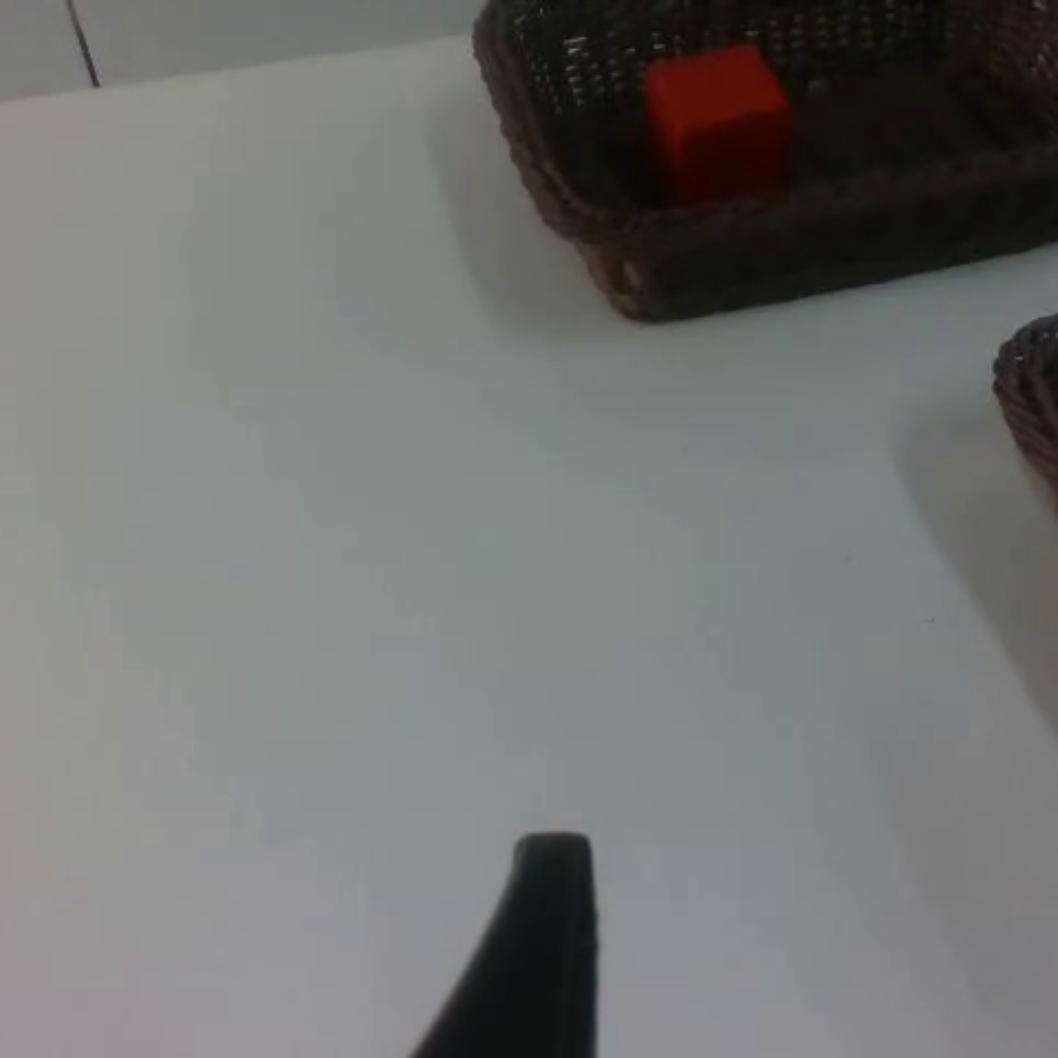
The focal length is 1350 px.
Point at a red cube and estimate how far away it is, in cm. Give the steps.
Pixel: (719, 109)
Endpoints: (655, 139), (789, 114)
Size in the image = √((789 - 655)² + (139 - 114)²) = 136 px
Physical size ≈ 5.7 cm
Distance from the camera = focal length × physical size / size in the image = 1350 × 5.7 / 136 = 56.6 cm
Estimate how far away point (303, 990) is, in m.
0.407
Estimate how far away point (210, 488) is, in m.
0.540
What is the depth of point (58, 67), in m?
0.715
